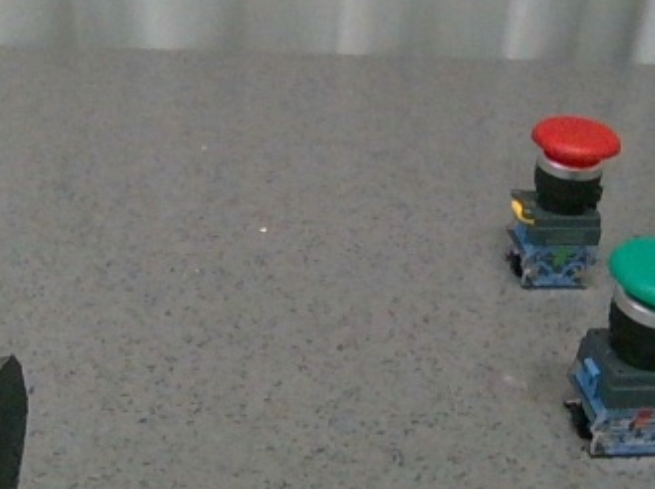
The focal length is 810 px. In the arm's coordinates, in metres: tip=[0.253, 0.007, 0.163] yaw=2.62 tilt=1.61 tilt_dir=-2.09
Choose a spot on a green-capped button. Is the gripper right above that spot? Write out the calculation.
Green-capped button: at (649, 347)
Going straight down, the gripper lands: below the image
Error right in the image ≈ 0.122 m
Error up in the image ≈ 0.135 m
Image right, in the arm's axes = (cos(yaw), sin(yaw)) = (cos(2.62), sin(2.62)) = (-0.867, 0.498)
Image up, in the arm's axes = (-sin(yaw), cos(yaw)) = (-0.498, -0.867)
Move = error right * image right + error up * image up = 0.122 * (-0.867, 0.498) + 0.135 * (-0.498, -0.867) = (-0.173, -0.056) m
Goal = tip + move = (0.253, 0.007) + (-0.173, -0.056) = (0.080, -0.049) m
Distance to move = sqrt((-0.173)^2 + (-0.056)^2) = 0.182 m
Lined up (within 0.02 m)? 0.182 >= 0.02, so no
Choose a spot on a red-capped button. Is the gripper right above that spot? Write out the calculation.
Red-capped button: at (565, 202)
Going straight down, the gripper lands: below the image
Error right in the image ≈ 0.130 m
Error up in the image ≈ 0.243 m
Image right, in the arm's axes = (cos(yaw), sin(yaw)) = (cos(2.62), sin(2.62)) = (-0.867, 0.498)
Image up, in the arm's axes = (-sin(yaw), cos(yaw)) = (-0.498, -0.867)
Move = error right * image right + error up * image up = 0.130 * (-0.867, 0.498) + 0.243 * (-0.498, -0.867) = (-0.234, -0.146) m
Goal = tip + move = (0.253, 0.007) + (-0.234, -0.146) = (0.019, -0.139) m
Distance to move = sqrt((-0.234)^2 + (-0.146)^2) = 0.276 m
Lined up (within 0.02 m)? 0.276 >= 0.02, so no
